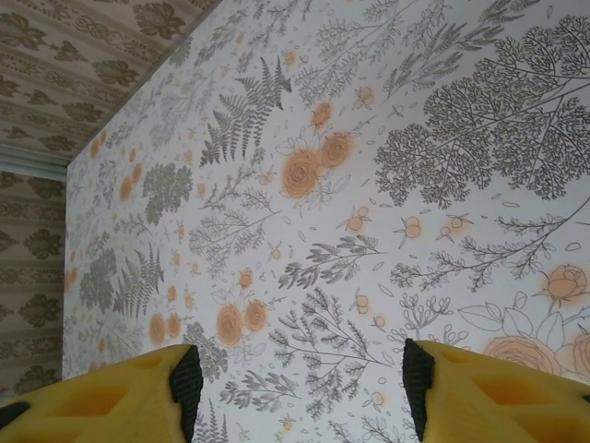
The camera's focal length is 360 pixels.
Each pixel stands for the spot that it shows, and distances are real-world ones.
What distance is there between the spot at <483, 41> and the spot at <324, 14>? Roughly 15.7 cm in a straight line.
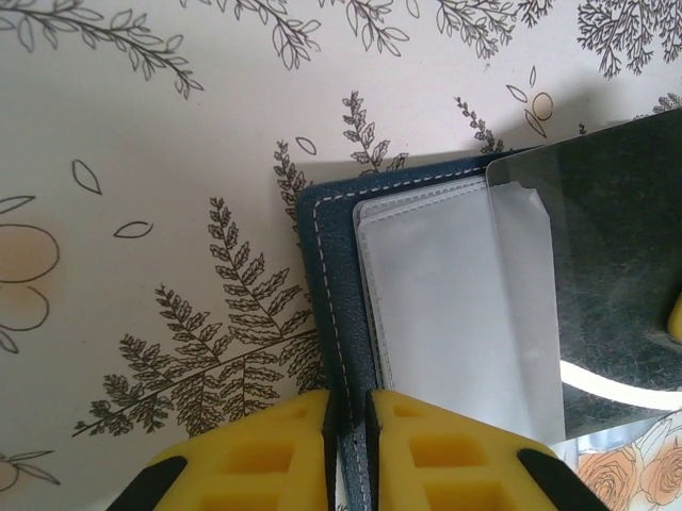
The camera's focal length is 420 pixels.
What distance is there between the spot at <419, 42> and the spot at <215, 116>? Roughly 5.0 cm in a straight line.
